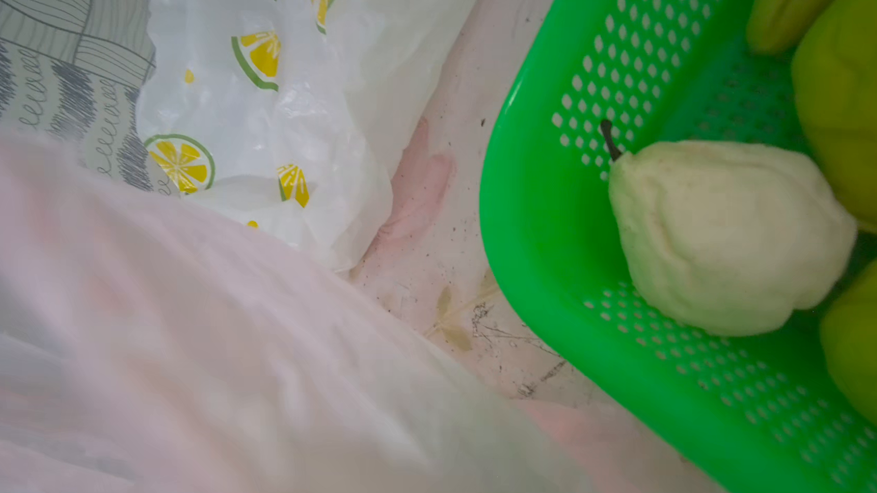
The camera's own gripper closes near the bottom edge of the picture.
**Question:** how far to the green basket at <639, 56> from the fingertips
(Unit: cm)
**Answer:** roughly 18.4 cm

**Question:** What do the fingertips have to move, sideways, up/down and forward/back, to reach the lemon-print bag at <289, 86> in cm?
**Answer:** That's 12.1 cm to the left, 9.4 cm up and 28.9 cm forward.

